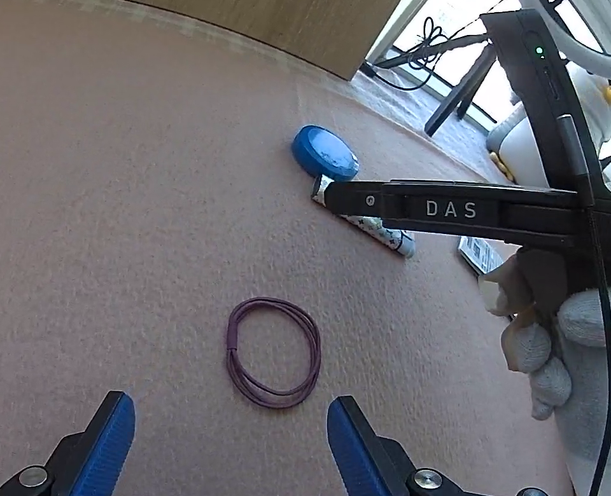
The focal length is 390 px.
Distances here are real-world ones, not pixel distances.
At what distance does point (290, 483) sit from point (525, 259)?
0.450 ft

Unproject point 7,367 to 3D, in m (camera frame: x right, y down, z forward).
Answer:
(-0.107, 0.041, 0.107)

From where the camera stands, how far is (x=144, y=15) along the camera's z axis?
0.295m

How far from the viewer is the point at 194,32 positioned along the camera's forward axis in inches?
12.29

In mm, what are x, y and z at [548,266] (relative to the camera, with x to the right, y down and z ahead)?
(102, 4, 141)

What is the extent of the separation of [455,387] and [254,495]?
0.508 feet

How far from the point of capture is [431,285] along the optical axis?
273mm

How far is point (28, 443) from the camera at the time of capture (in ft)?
0.320

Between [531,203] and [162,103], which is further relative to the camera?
[162,103]

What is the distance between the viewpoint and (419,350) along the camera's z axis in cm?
22.9

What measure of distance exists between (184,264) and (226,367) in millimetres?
51

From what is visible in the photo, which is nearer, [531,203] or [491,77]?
[531,203]

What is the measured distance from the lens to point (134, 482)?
11.1 cm

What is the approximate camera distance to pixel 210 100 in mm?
258

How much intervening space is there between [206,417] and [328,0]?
383 mm

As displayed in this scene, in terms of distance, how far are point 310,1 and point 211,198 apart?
268mm

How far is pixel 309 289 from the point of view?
207mm

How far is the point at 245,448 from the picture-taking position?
14.2 cm

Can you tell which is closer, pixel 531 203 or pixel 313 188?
pixel 531 203

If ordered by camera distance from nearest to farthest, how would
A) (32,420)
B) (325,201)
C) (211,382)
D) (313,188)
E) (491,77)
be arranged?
(32,420) < (211,382) < (325,201) < (313,188) < (491,77)

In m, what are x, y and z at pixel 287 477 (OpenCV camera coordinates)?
(-0.004, 0.095, 0.144)

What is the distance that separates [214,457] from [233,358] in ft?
0.142

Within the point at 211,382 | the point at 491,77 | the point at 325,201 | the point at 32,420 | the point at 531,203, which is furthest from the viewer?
the point at 491,77
